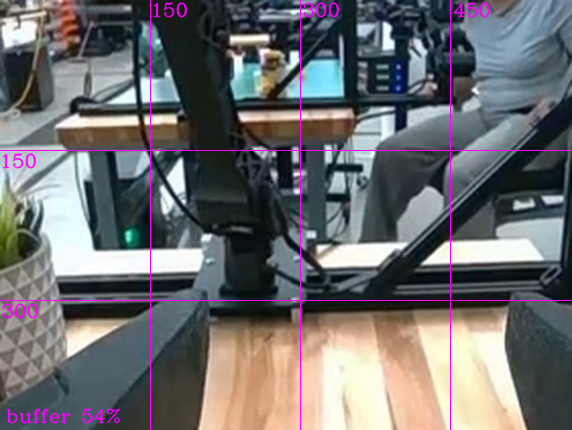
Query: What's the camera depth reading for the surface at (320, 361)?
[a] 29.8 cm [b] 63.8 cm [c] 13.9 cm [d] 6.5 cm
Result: b
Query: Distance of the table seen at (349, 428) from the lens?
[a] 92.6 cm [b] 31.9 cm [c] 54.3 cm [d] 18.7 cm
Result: c
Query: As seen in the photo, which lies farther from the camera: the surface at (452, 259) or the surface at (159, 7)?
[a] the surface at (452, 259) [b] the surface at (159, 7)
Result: a
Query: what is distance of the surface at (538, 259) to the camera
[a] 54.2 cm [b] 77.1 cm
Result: b
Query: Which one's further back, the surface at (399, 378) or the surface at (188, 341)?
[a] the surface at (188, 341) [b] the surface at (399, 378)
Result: b
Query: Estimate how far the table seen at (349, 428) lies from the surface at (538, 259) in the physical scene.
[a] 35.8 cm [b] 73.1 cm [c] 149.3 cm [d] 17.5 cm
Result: a
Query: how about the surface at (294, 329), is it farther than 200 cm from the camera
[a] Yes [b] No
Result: b
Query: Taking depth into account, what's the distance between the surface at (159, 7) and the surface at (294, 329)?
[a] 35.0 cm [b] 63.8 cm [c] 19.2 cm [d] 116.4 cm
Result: a
